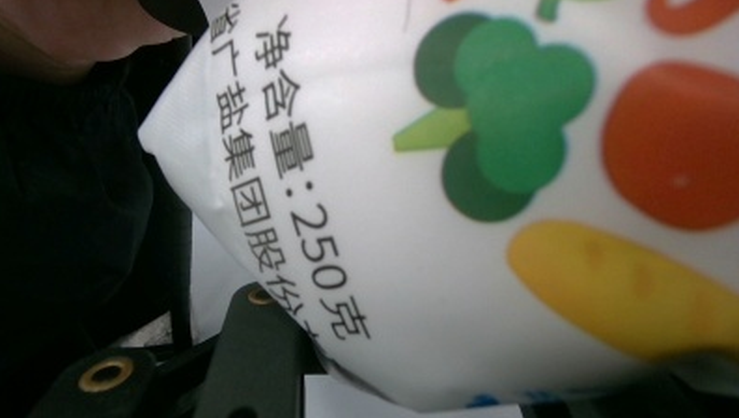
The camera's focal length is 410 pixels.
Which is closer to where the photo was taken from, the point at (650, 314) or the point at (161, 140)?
point at (650, 314)
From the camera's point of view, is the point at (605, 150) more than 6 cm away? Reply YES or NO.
NO
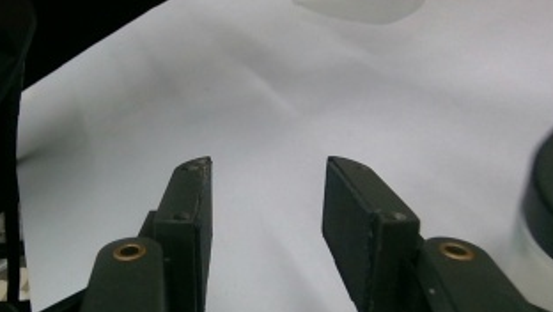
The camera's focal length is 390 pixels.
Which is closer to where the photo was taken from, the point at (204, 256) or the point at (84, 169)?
point at (204, 256)
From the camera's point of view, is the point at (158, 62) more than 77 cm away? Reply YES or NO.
NO
